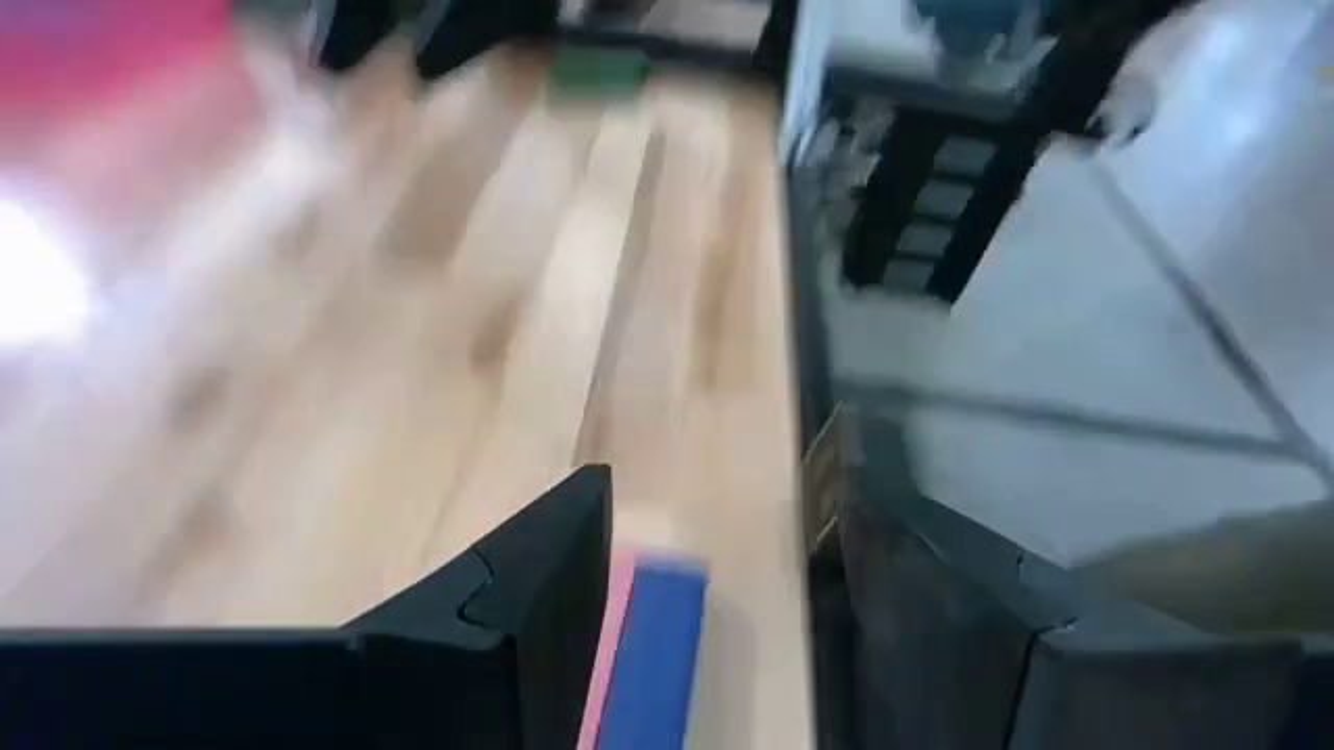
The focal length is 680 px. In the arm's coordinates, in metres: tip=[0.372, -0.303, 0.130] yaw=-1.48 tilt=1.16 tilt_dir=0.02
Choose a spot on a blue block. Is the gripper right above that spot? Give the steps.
Blue block: pixel (665, 623)
Where the gripper would land: below the picture
Error right in the picture ≈ 0.007 m
Error up in the picture ≈ 0.041 m
Picture right, in the arm's axes = (cos(yaw), sin(yaw)) = (cos(-1.48), sin(-1.48)) = (0.091, -0.996)
Picture up, in the arm's axes = (-sin(yaw), cos(yaw)) = (0.996, 0.091)
Move = error right × picture right + error up × picture up = 0.007 × (0.091, -0.996) + 0.041 × (0.996, 0.091) = (0.041, -0.003) m
Goal = tip + move = (0.372, -0.303) + (0.041, -0.003) = (0.413, -0.306) m
Length of the move = √(0.041² + (-0.003)²) = 0.041 m
Lined up (within 0.02 m)? 0.041 ≥ 0.02, so no
